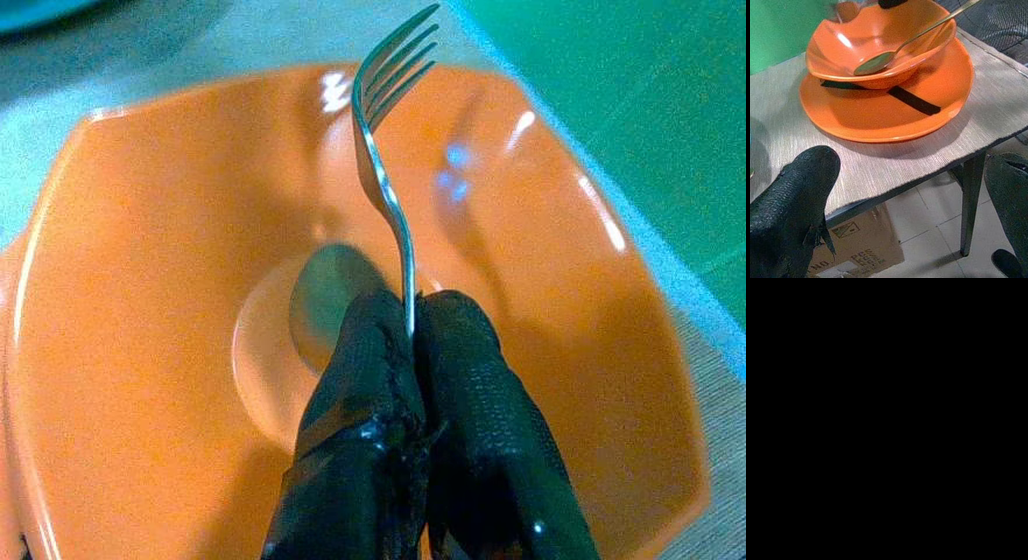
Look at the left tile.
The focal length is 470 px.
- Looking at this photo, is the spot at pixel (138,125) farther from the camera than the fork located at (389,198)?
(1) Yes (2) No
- 1
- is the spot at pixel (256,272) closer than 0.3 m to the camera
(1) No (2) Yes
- 2
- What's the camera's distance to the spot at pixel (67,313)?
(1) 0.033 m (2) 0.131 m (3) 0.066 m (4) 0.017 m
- 2
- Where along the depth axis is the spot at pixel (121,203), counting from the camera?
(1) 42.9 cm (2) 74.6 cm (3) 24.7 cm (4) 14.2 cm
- 4
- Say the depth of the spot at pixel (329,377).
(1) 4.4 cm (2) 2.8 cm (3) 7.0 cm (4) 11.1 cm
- 3
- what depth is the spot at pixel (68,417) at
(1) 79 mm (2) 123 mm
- 2
